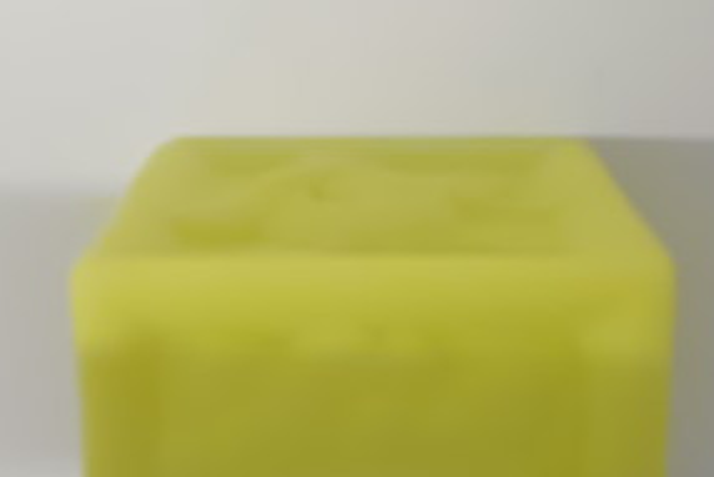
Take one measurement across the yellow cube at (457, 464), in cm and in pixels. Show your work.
Physical size ≈ 5.3 cm
Endpoints: (86, 464), (662, 464)
Size in the image = 662 - 86 = 576 px
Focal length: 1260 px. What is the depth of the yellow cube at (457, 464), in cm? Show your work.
Distance from the camera = focal length · physical size / size in the image = 1260 · 5.3 / 576 = 11.6 cm
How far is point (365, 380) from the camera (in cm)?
11.3
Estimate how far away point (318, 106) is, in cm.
15.9
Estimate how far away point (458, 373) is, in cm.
11.3
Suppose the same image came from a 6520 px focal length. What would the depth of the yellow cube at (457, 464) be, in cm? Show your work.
Distance from the camera = focal length · physical size / size in the image = 6520 · 5.3 / 576 = 60.0 cm
